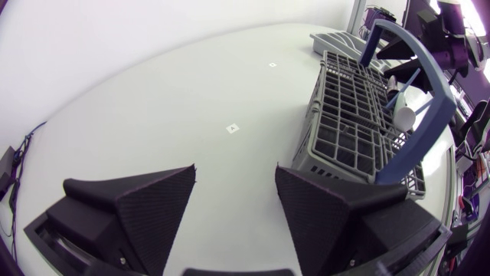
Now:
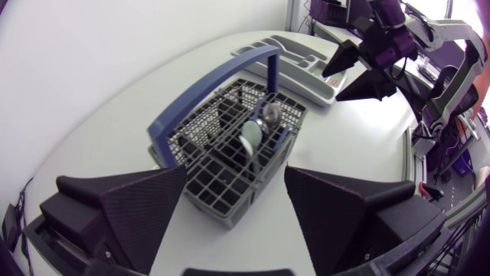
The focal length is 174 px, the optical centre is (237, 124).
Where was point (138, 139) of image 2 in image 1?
[206, 93]
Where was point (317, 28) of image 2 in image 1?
hidden
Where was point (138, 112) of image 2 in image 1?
[204, 67]
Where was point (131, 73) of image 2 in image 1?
[195, 30]
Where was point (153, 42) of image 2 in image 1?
[226, 6]
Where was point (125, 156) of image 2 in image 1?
[187, 109]
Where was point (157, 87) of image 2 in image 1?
[227, 48]
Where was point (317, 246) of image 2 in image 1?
on the gripper
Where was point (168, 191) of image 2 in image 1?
on the gripper
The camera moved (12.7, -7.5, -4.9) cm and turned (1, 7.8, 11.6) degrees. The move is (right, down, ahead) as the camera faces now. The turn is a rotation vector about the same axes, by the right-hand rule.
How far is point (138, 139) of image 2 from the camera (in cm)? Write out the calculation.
Match in image 1: (206, 93)
Lens distortion: too large to triangulate
Depth by eye ≈ 38.4 cm
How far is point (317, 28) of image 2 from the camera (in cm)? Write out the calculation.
Match in image 1: hidden, so can't triangulate
Depth by eye ≈ 117.3 cm
